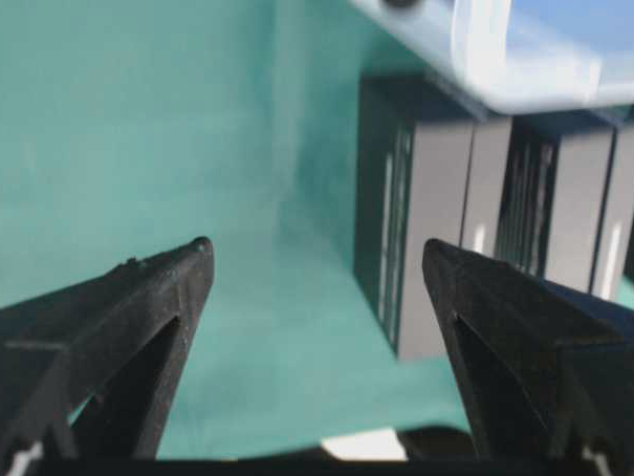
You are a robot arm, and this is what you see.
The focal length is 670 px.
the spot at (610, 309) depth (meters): 0.11
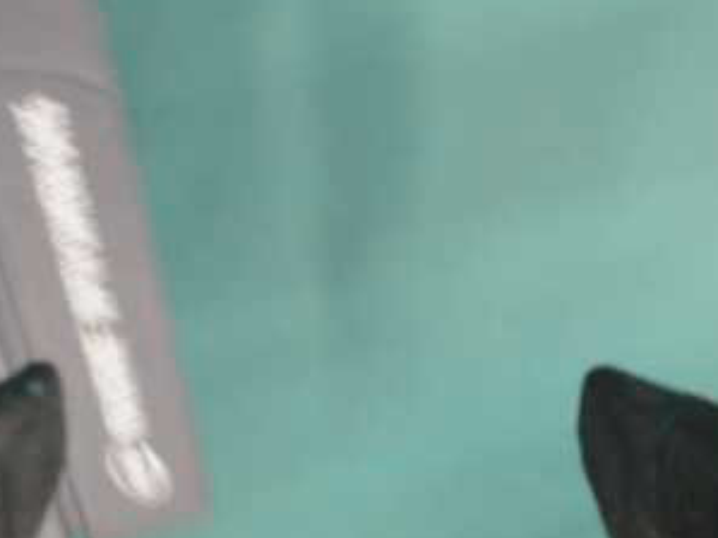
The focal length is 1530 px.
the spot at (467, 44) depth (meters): 0.33
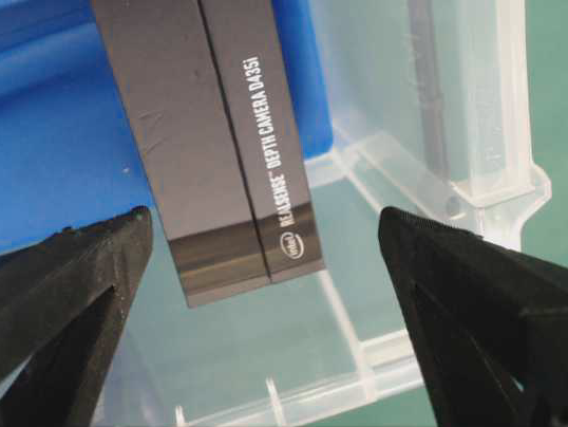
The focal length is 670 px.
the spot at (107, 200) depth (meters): 0.31
